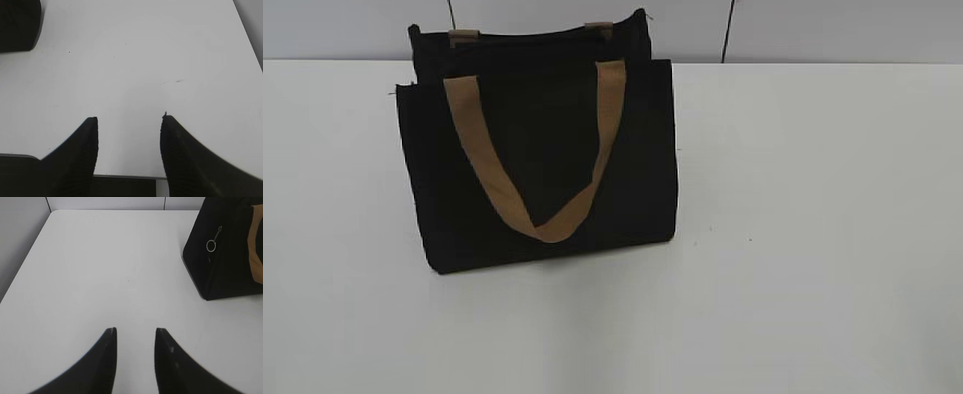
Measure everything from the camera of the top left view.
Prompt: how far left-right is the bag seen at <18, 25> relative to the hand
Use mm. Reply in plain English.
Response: I'd say 222 mm left.

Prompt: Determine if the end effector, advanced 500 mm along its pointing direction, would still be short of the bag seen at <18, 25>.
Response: No

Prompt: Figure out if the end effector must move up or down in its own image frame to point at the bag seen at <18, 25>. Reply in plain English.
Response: Should be up.

